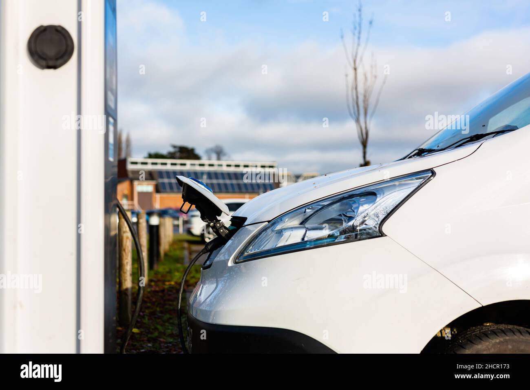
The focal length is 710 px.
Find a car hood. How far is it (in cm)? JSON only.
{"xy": [342, 183], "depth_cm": 210.7}
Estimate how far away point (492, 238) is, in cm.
193.4
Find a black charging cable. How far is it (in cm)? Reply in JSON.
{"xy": [142, 276], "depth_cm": 224.1}
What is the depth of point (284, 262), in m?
1.963
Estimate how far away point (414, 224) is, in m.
1.950
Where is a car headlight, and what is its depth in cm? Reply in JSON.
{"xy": [334, 218], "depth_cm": 202.2}
